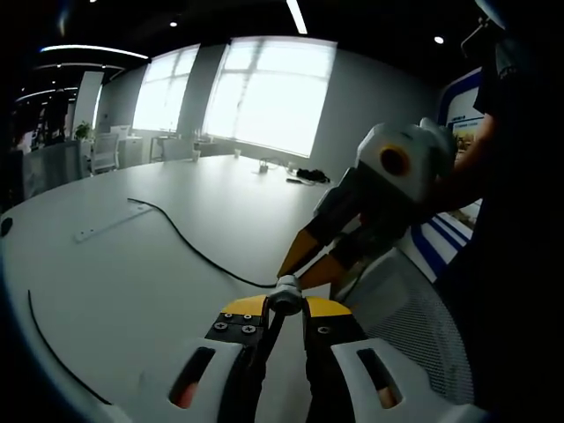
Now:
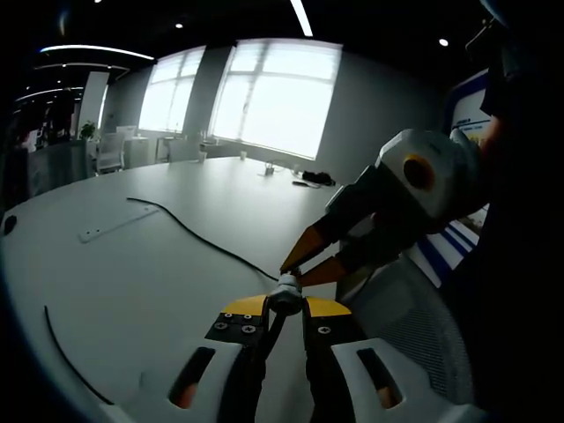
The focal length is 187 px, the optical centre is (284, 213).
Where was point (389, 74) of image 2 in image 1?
[383, 71]
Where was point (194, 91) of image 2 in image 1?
[188, 89]
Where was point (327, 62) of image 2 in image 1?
[321, 59]
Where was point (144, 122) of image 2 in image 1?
[137, 122]
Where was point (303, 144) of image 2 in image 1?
[297, 141]
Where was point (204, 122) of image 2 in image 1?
[199, 120]
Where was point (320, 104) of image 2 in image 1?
[314, 101]
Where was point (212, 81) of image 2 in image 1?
[206, 79]
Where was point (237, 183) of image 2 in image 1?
[231, 181]
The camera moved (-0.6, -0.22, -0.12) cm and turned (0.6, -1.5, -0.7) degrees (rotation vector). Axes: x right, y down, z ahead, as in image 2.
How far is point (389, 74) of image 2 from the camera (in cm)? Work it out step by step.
In image 1: (383, 71)
Lens distortion: too large to triangulate
Depth ≈ 173.5 cm
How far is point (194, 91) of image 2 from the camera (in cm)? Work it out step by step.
In image 1: (188, 89)
Lens distortion: too large to triangulate
Depth ≈ 281.2 cm
